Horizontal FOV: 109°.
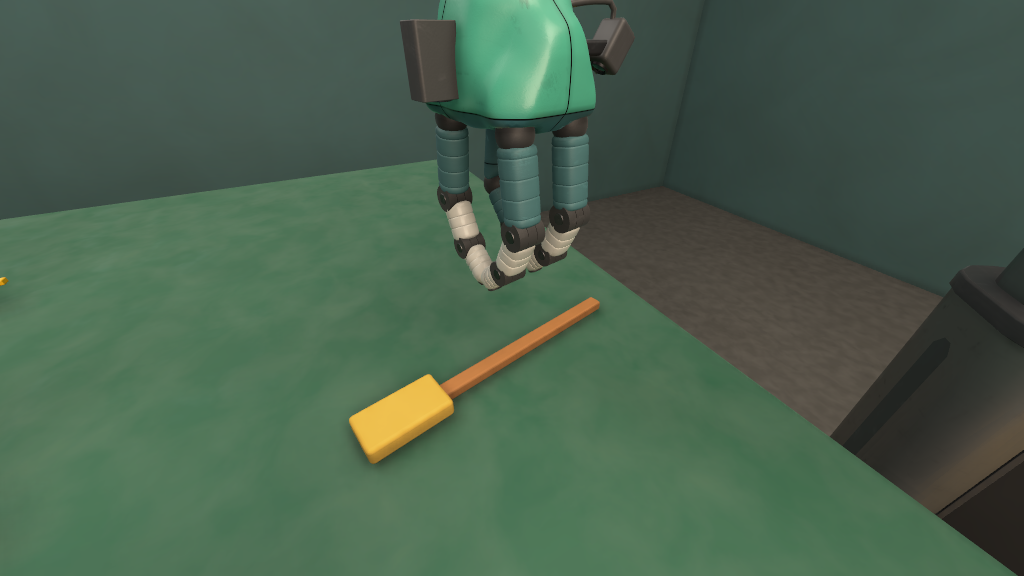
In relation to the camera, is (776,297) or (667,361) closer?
(667,361)

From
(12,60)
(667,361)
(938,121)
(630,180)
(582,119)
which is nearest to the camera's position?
(582,119)

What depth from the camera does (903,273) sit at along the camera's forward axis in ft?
5.425

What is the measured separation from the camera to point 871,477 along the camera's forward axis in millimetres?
214

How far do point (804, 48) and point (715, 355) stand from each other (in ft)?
7.441

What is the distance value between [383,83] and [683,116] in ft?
6.254

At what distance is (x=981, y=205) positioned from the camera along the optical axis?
1402mm

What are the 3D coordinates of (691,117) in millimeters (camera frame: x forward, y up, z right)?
(2378, 1110, 1168)

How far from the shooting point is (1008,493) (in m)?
0.321

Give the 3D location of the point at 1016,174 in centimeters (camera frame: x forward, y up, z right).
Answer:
(131.2, 40.7, 181.1)

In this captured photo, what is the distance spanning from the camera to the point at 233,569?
180mm

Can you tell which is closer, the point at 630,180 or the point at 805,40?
the point at 805,40

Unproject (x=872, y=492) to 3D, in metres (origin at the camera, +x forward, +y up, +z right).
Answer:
(0.207, -0.116, 0.204)

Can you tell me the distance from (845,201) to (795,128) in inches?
17.48

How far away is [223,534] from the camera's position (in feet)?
0.631

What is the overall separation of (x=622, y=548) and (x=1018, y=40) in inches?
86.26

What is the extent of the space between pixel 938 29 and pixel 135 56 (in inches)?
114.50

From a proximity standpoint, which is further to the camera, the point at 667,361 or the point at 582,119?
the point at 667,361

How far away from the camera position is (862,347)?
131.5cm

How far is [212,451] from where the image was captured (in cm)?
23.1

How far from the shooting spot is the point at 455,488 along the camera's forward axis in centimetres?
21.1

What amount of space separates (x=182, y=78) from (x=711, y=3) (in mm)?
2600

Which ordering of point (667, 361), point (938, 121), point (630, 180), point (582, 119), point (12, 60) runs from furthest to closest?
point (630, 180) → point (938, 121) → point (12, 60) → point (667, 361) → point (582, 119)
